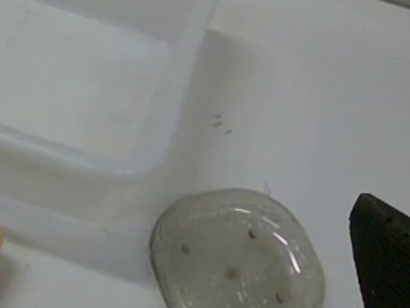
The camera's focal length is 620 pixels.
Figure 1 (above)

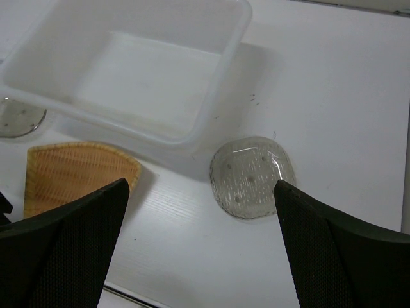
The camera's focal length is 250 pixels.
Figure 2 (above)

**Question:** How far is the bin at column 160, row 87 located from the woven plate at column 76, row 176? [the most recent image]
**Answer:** Approximately 24.7cm.

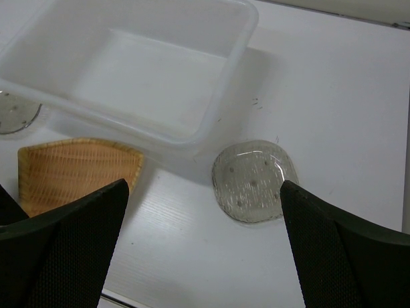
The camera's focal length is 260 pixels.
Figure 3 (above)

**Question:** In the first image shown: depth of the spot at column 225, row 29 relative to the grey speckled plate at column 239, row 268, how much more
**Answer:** 18.9cm behind.

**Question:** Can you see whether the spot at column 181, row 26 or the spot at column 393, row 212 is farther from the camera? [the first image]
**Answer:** It would be the spot at column 181, row 26.

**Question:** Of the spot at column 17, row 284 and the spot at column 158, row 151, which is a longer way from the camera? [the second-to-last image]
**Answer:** The spot at column 158, row 151, I'd say.

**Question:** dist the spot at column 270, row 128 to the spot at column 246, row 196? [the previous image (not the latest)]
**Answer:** It comes to 14.2cm.

